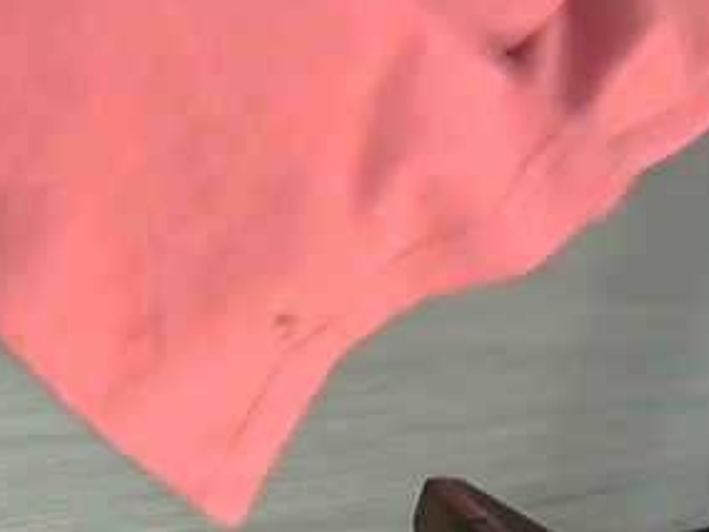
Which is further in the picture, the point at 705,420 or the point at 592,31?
the point at 705,420

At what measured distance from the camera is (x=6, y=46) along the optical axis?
0.204m

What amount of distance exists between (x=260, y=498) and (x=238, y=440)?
0.028 meters

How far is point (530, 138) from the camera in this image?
0.904 feet

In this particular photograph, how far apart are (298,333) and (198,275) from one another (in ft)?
0.132

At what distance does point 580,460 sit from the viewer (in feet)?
1.410

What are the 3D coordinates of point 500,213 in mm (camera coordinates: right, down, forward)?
(38, -13, 275)

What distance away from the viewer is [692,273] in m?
0.452

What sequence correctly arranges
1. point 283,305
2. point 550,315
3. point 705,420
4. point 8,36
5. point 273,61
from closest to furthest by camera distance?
point 8,36
point 273,61
point 283,305
point 550,315
point 705,420

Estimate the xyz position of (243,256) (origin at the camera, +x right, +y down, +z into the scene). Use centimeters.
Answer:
(-2.9, -0.2, 25.3)

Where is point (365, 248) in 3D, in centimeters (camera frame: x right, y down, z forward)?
(0.2, -0.4, 26.7)

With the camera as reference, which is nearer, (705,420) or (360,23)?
(360,23)

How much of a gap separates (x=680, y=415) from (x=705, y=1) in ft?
0.744

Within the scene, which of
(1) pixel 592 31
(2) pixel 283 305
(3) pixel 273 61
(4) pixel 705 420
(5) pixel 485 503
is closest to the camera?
(5) pixel 485 503

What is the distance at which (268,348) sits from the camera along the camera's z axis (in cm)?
27.4

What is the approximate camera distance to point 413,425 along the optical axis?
0.342 metres

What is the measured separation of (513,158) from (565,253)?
0.115m

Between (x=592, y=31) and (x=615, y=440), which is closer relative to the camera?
(x=592, y=31)

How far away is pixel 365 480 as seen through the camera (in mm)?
331

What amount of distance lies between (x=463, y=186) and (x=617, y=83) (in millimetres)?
64

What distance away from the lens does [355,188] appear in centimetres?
25.8

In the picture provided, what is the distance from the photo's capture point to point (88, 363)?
9.38 inches

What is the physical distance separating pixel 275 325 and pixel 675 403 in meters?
0.271
